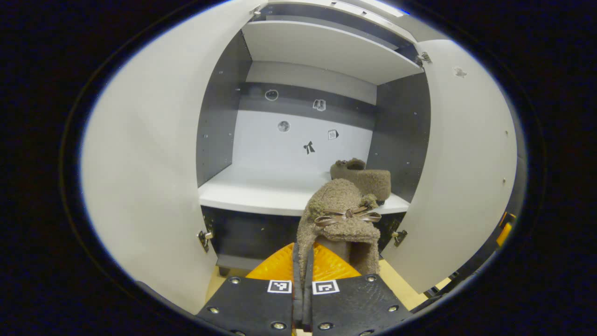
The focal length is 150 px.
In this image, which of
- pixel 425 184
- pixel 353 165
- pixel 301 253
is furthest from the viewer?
pixel 353 165

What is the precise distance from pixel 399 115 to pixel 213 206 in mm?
554

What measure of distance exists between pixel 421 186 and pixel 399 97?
1.090 ft

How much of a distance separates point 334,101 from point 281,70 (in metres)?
0.230

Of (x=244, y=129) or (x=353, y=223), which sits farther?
(x=244, y=129)

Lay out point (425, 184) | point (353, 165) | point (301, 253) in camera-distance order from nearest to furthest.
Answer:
1. point (301, 253)
2. point (425, 184)
3. point (353, 165)

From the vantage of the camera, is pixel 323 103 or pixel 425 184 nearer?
pixel 425 184

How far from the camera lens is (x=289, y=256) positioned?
106mm

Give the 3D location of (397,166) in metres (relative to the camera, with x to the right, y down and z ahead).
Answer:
(0.290, -0.018, 0.372)

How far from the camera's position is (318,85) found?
444 millimetres

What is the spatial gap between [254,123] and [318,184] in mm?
302

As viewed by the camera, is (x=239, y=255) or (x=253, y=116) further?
(x=253, y=116)

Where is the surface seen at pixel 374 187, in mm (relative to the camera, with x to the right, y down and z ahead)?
(149, 36, 266)

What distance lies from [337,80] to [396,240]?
61.8 cm

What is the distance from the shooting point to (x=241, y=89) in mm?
400

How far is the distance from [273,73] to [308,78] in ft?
0.422

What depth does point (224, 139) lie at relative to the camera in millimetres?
378

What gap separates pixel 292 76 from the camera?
42.1cm

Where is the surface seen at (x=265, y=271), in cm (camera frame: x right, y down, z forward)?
(-2.4, 8.0, 8.1)

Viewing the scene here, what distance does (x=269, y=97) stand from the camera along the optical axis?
435 mm

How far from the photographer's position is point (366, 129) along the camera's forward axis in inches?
20.17

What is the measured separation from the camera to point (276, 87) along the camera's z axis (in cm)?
42.6

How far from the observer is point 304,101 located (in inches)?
18.03
